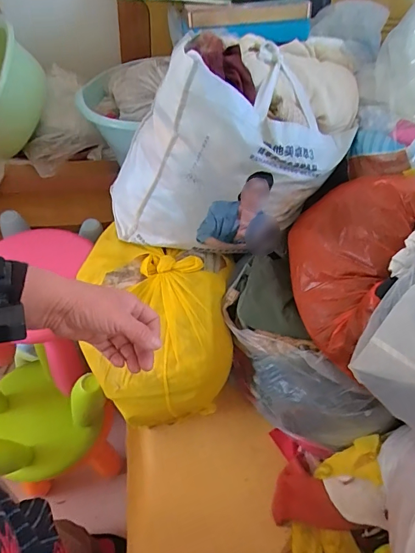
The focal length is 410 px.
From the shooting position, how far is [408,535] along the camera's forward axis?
492mm

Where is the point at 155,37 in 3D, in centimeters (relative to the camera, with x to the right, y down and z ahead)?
(-13.6, -61.9, 106.7)

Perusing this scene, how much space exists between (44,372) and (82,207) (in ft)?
1.64

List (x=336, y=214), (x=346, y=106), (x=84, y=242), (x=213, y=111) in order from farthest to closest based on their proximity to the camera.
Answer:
(x=84, y=242) → (x=346, y=106) → (x=336, y=214) → (x=213, y=111)

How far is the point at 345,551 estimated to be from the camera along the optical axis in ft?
2.09

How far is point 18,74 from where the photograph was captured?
0.91 metres

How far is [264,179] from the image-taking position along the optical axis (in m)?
0.61

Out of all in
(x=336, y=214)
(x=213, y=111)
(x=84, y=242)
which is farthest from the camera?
(x=84, y=242)

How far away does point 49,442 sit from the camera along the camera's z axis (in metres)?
0.95

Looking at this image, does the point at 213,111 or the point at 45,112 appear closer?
the point at 213,111

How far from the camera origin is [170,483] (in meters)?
0.72

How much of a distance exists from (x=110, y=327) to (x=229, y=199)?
0.29 meters

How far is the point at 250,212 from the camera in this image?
64.7cm

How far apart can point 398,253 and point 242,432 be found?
0.43 meters

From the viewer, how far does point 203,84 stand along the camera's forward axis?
541 millimetres

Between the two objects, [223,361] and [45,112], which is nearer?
[223,361]

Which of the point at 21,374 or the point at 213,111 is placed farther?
the point at 21,374

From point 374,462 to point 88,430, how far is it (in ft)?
2.10

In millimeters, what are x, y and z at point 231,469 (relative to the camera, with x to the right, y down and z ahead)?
(43, 344, 735)

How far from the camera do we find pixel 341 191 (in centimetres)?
65.0

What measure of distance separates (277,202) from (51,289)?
385 millimetres

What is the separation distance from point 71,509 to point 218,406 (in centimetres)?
66.2

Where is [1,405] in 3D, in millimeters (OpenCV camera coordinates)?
(-489, 307, 979)
